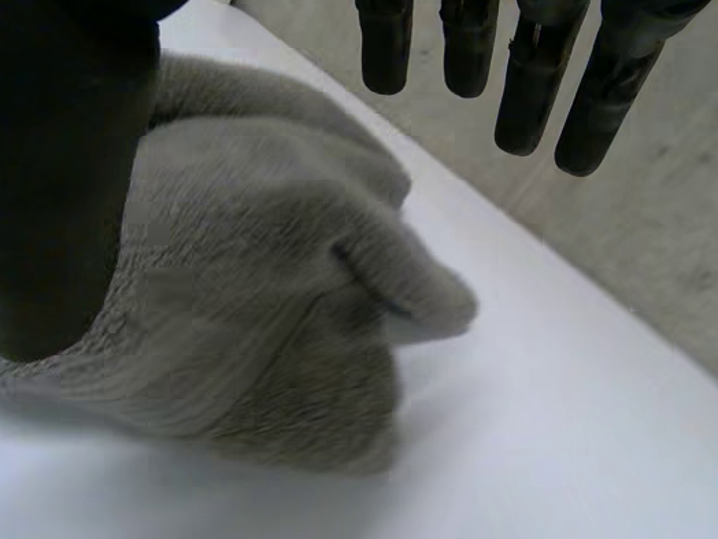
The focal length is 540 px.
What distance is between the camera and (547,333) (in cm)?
47.4

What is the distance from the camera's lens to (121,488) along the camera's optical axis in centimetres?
25.2

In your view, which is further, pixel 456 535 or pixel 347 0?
pixel 347 0

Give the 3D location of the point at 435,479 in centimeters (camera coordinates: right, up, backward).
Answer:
(4.6, -12.7, -32.2)

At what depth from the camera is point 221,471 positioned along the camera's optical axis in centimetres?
27.6

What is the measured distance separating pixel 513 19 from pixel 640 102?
0.174m

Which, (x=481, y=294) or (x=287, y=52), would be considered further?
(x=287, y=52)

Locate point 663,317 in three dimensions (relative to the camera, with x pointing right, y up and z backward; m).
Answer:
(0.324, -0.051, -0.567)

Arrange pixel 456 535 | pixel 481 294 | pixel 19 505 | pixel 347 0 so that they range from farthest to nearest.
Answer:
pixel 347 0 > pixel 481 294 > pixel 456 535 > pixel 19 505

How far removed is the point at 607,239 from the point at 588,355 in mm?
174

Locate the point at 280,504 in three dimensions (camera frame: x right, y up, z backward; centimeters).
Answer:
(-4.1, -12.1, -27.6)

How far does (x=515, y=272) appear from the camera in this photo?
0.532 m

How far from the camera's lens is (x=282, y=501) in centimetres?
27.7

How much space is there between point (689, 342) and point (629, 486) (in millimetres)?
244

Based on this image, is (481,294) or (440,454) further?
(481,294)

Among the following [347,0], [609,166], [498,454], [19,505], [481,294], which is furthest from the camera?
[347,0]

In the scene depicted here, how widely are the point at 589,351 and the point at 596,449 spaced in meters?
0.110

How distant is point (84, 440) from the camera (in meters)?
0.260

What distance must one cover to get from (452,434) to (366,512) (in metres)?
0.087

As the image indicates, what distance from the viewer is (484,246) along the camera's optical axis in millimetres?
548

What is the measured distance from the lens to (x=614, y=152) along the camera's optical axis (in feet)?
1.894

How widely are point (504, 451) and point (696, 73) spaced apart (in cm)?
42.5

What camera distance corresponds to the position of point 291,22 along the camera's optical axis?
819 mm
